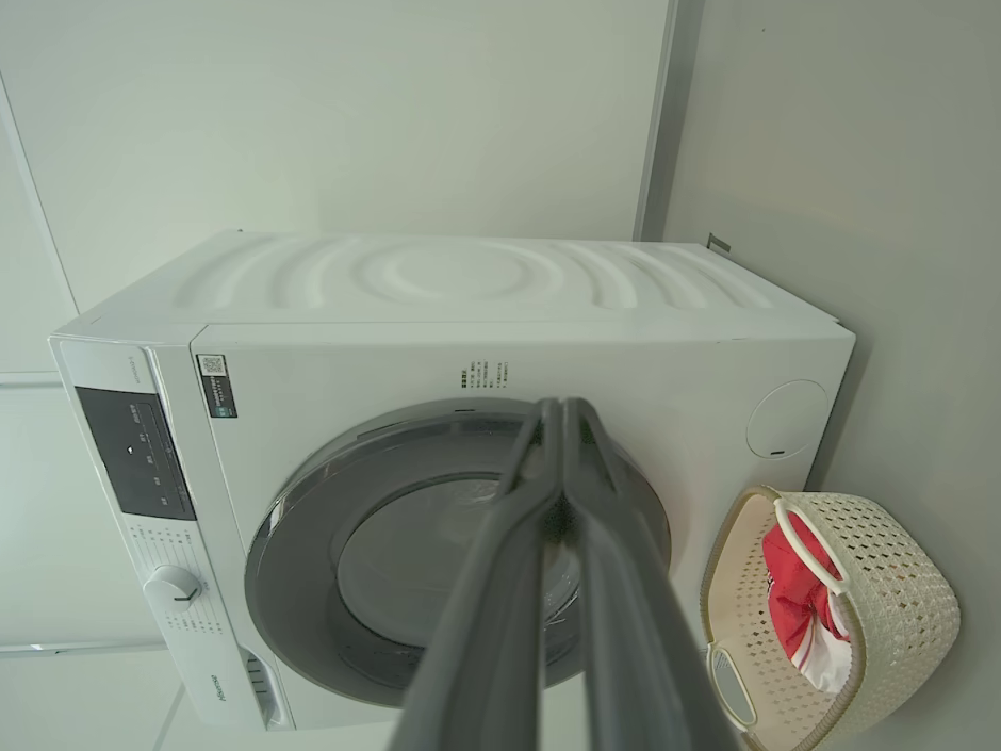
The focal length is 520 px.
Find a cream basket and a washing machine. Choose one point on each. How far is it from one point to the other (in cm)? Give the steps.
Cream basket: pixel (901, 608), depth ≈ 49.5 cm
Washing machine: pixel (305, 379), depth ≈ 49.4 cm
Offset across the image ≈ 61.7 cm
Depth offset = 49.5 - 49.4 = 0.1 cm
Straight-line distance = sqrt(offset across the image^2 + depth offset^2) = sqrt(61.7^2 + 0.1^2) = 61.7 cm
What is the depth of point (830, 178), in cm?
68.5
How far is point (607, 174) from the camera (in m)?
1.063
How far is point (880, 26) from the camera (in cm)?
59.1
